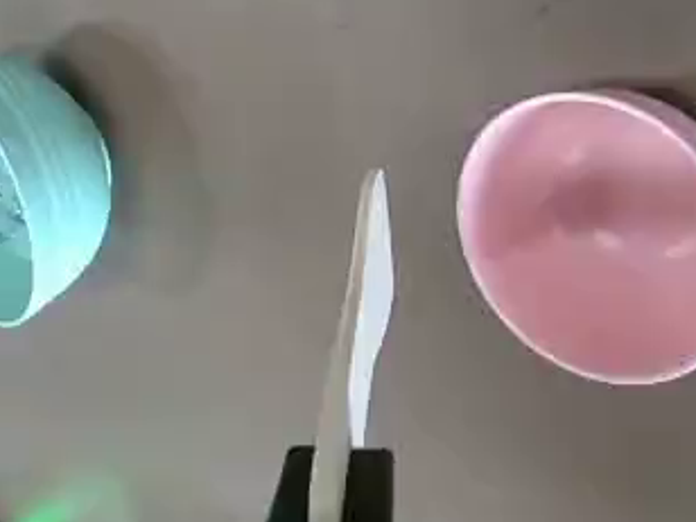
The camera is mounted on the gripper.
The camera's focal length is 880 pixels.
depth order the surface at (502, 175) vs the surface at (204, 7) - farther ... The surface at (204, 7)
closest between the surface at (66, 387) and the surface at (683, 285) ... The surface at (683, 285)
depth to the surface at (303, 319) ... 57 centimetres
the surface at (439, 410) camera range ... 51 centimetres
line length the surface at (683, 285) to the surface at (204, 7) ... 32 centimetres
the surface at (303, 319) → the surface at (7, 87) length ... 24 centimetres
